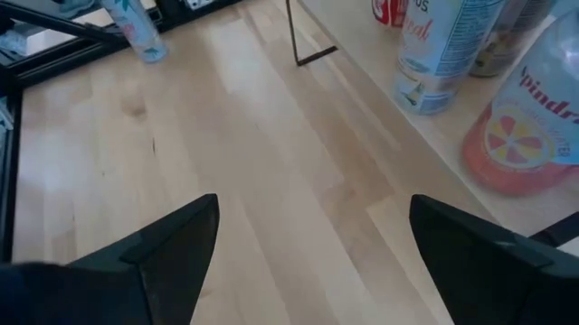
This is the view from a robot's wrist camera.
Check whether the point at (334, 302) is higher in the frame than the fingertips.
No.
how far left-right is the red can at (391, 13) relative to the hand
That's 3.6 in to the right.
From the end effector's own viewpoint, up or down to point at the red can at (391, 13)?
Up, toward the red can at (391, 13).
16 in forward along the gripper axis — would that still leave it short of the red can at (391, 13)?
no
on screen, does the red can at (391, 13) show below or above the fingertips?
The red can at (391, 13) appears above the fingertips in the image.
